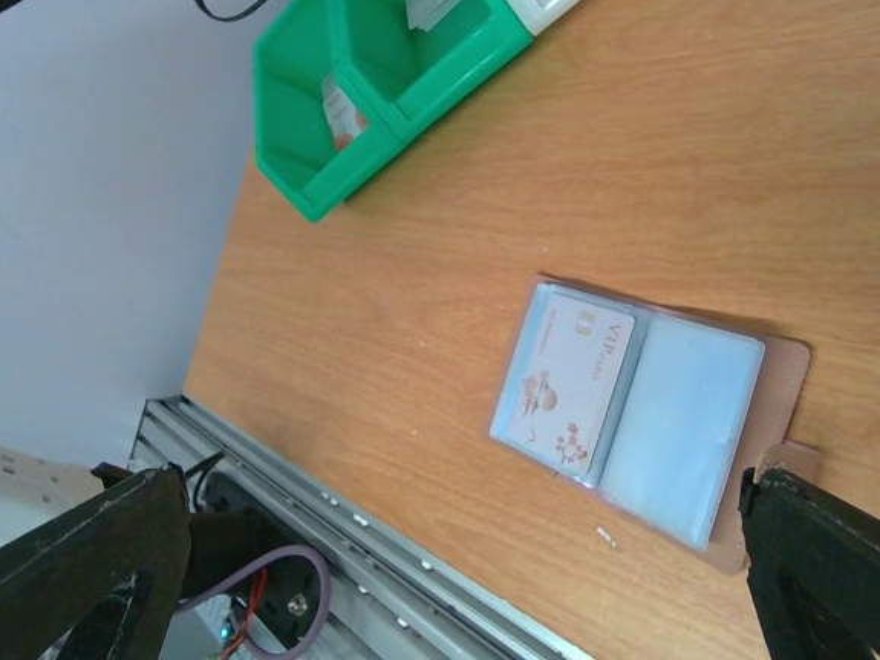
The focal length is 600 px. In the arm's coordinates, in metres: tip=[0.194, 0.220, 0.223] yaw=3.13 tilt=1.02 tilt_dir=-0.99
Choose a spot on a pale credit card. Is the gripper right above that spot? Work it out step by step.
Pale credit card: at (567, 377)
Going straight down, the gripper lands at: (817, 501)
Error right in the picture ≈ -0.108 m
Error up in the picture ≈ 0.063 m
Picture right, in the arm's axes = (cos(yaw), sin(yaw)) = (cos(3.13), sin(3.13)) = (-1.000, 0.012)
Picture up, in the arm's axes = (-sin(yaw), cos(yaw)) = (-0.012, -1.000)
Move = error right × picture right + error up × picture up = -0.108 × (-1.000, 0.012) + 0.063 × (-0.012, -1.000) = (0.107, -0.064) m
New position = tip + move = (0.194, 0.220) + (0.107, -0.064) = (0.301, 0.156) m
Distance to move = √(0.107² + (-0.064)²) = 0.125 m
Lined up (within 0.02 m)? 0.125 ≥ 0.02, so no
